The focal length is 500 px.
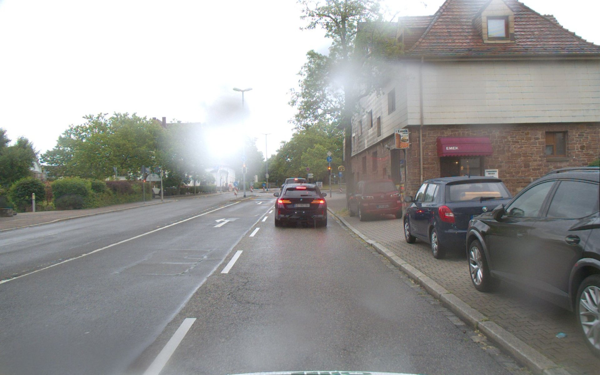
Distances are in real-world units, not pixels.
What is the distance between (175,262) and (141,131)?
221 ft

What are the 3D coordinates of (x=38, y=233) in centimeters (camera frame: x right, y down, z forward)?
(-921, 162, 1745)

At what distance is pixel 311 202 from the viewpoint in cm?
1730

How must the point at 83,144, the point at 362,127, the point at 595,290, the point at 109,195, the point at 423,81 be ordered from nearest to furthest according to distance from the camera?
the point at 595,290
the point at 423,81
the point at 362,127
the point at 109,195
the point at 83,144

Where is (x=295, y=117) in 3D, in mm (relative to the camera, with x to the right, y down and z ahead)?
(-493, -3433, 27119)

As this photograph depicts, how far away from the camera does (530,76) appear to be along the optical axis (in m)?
23.7

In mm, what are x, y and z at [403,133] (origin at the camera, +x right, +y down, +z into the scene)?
(4603, -2278, 23612)

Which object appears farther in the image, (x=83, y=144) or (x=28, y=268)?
(x=83, y=144)

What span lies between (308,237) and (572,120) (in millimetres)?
16184

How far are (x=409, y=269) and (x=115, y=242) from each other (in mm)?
7859

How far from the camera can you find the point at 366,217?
62.9 feet

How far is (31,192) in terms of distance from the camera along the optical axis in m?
34.1

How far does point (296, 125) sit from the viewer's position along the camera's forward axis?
1045 inches

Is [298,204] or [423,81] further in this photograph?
[423,81]

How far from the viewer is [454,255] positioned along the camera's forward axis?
9.13 meters

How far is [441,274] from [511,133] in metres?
17.8

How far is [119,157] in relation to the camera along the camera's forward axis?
69.8 meters

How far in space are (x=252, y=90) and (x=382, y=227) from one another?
35.9 metres

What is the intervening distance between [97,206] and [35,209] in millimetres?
4331

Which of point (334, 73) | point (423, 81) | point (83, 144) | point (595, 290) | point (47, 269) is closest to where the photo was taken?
point (595, 290)

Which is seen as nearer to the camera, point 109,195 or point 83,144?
point 109,195

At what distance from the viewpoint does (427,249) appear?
33.8ft

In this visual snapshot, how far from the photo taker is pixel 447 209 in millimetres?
9244
